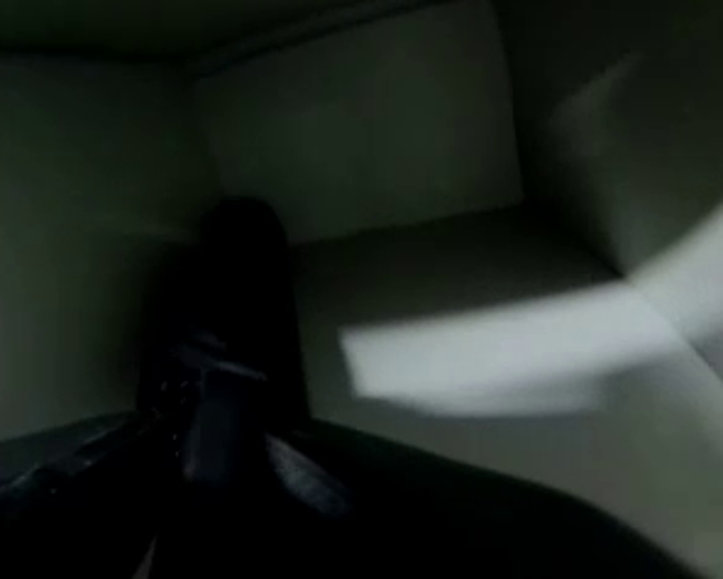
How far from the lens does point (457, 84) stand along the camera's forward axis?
322mm

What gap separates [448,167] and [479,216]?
0.054 meters

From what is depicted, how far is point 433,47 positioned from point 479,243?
0.570 feet

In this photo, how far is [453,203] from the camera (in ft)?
1.207

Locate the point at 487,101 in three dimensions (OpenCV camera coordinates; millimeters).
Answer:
(125, -164, 330)

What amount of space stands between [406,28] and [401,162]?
0.400 feet

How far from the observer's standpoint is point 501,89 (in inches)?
12.81

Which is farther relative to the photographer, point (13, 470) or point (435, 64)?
point (435, 64)

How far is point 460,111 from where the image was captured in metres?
0.333

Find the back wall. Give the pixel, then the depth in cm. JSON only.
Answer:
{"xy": [360, 135], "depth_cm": 33.5}

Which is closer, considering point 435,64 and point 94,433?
point 94,433

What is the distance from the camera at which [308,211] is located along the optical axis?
0.362 m

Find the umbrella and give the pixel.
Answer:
[238, 269]

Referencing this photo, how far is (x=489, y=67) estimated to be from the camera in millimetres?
317

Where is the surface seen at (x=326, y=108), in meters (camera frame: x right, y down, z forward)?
(-0.024, -0.165, 0.321)

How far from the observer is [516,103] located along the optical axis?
324 mm

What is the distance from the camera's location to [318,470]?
3.36 inches

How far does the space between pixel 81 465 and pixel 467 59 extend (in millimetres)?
383
